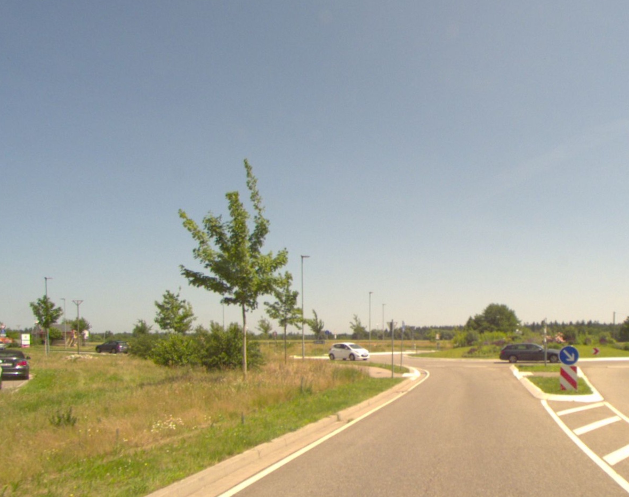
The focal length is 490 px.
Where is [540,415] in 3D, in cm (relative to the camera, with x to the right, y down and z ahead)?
(545, 389, 1045)

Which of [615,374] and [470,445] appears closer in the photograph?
[470,445]

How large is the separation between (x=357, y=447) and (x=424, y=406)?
5.70 metres

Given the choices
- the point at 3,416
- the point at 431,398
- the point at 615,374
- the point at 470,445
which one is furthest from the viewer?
the point at 615,374

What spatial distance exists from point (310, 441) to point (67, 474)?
3.95 m

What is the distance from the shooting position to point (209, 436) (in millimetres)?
8812

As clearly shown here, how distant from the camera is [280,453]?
25.0 feet

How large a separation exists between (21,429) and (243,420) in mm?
3842

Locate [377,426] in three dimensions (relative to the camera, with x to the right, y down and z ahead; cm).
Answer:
(135, 384, 1006)

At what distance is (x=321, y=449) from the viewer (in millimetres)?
8070

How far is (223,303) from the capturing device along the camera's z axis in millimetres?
17446

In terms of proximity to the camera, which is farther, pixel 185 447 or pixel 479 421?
pixel 479 421

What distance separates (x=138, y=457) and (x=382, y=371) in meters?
22.2

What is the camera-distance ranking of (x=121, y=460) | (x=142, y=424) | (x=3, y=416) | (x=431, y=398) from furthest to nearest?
(x=431, y=398) > (x=3, y=416) > (x=142, y=424) > (x=121, y=460)

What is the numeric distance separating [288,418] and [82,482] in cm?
506

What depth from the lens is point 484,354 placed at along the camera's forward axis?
3778 cm

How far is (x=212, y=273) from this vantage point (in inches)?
627

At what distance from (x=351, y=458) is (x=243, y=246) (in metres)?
9.41

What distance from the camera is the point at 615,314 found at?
225 feet

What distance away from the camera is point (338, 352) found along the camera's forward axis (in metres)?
43.8

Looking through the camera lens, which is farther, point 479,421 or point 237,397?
point 237,397

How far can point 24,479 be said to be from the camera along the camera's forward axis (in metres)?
5.86

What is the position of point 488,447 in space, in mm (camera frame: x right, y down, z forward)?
(2919, 3282, 7386)
